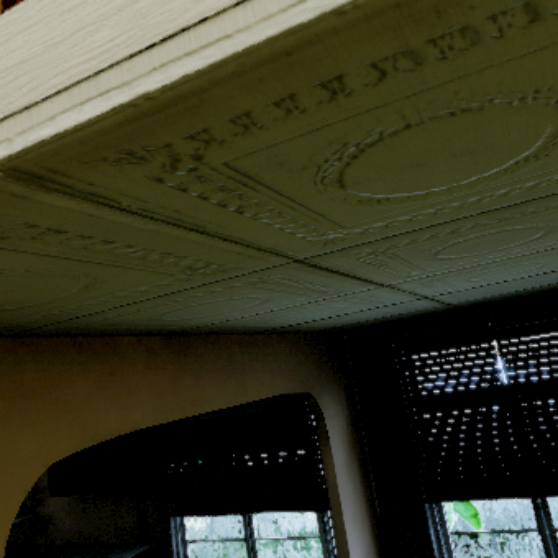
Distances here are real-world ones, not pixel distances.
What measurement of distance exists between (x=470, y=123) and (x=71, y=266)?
2.98 feet

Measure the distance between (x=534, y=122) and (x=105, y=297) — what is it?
4.27 ft

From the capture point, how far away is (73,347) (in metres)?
2.39

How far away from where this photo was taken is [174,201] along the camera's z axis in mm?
896

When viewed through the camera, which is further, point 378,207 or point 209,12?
point 378,207

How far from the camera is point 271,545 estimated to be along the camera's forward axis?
9.77 m

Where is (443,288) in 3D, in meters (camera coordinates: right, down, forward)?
(0.93, 0.04, 2.98)

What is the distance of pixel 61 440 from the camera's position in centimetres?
224

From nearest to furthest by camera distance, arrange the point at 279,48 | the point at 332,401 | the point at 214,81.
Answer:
the point at 279,48
the point at 214,81
the point at 332,401

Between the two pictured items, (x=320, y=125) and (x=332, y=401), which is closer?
(x=320, y=125)

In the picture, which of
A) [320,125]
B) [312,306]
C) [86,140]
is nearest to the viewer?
[86,140]

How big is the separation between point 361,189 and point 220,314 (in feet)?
5.27

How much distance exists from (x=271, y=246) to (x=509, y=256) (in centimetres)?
131

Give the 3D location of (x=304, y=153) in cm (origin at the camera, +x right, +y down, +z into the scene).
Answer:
(4, -19, 78)

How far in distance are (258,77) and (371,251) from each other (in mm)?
1111

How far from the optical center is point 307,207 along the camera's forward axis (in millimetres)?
1056

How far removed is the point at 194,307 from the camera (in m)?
2.16

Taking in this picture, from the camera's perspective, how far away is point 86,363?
96.0 inches

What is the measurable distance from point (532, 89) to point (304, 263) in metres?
0.99

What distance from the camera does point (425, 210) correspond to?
4.05 feet

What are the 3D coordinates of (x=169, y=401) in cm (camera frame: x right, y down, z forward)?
(-59, 64, 291)

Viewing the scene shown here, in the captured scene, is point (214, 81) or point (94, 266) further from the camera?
point (94, 266)

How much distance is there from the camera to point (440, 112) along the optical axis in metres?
0.72
